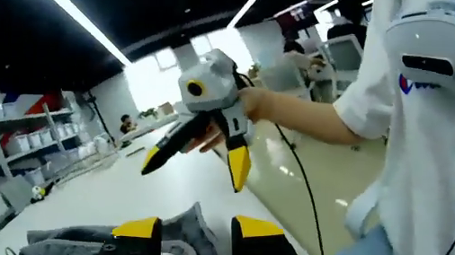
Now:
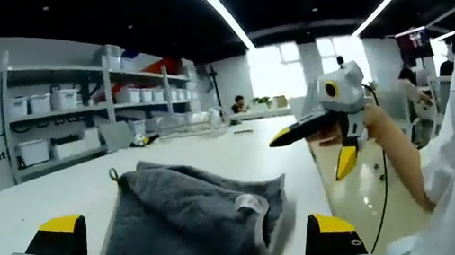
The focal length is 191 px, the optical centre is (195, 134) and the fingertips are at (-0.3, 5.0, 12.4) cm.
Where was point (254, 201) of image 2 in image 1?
out of view
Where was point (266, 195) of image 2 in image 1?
[185, 237]
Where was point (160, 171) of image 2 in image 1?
[48, 244]
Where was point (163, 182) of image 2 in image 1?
out of view
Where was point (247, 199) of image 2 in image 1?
out of view
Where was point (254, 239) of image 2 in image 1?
out of view
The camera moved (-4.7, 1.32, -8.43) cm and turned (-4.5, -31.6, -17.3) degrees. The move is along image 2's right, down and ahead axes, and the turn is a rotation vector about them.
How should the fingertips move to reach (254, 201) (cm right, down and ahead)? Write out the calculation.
Same point in image 1: out of view, so can't triangulate
Depth by eye ≈ 22.9 cm
Right of the camera ≈ 7.6 cm
Down from the camera ≈ 8.7 cm
Offset = (right, down, depth) − fingertips = (7.6, 8.7, 22.9) − (-0.3, 5.0, 12.4) = (7.9, 3.7, 10.5) cm
If I closed now, would that point be between the fingertips? no
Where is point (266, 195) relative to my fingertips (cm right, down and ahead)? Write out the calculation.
Same point in image 1: (185, 237)
Lens distortion: significant, but it mostly cancels in the depth
Corrected for the turn = (185, 237) rotated by (4.5, 31.6, 17.3) degrees = (263, 235)
Disparity in y = 235 − 195 = 40 px
Pixels from centre = 235 − 134 = 101 px
Depth = (focal length × move down − pixels from centre × move ahead) ÷ disparity = (191 × 1.32 − 101 × (-8.43)) ÷ 40 = (252.12 − (-851.43)) ÷ 40 = 1103.55 ÷ 40 = 27.6 cm
Right of the camera ≈ 11.2 cm
Down from the camera ≈ 9.5 cm
Offset = (right, down, depth) − fingertips = (11.2, 9.5, 27.6) − (-0.3, 5.0, 12.4) = (11.5, 4.5, 15.2) cm
If I closed now, would that point be between the fingertips? no
